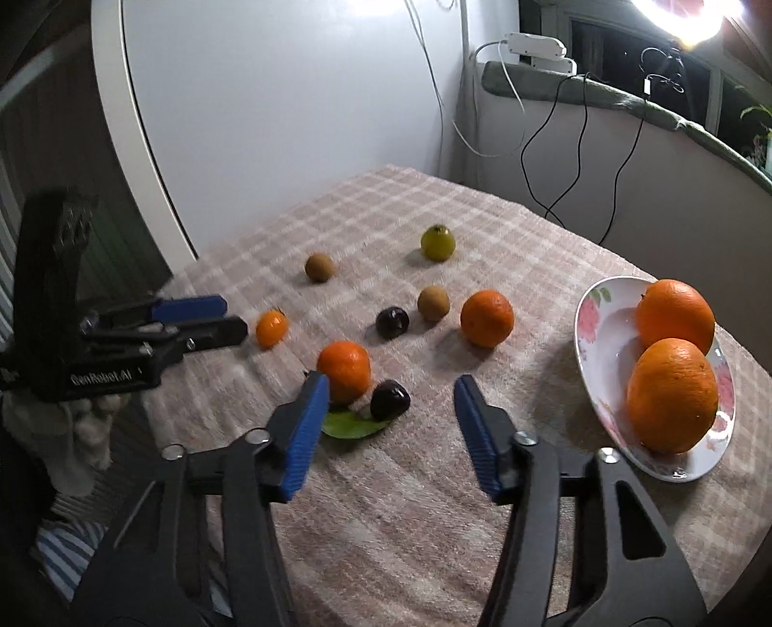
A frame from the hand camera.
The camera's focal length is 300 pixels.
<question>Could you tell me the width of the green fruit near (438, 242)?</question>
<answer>Around 3.3 cm.</answer>
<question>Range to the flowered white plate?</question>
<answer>Around 18.2 cm.</answer>
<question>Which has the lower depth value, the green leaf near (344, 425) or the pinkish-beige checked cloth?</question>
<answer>The pinkish-beige checked cloth.</answer>
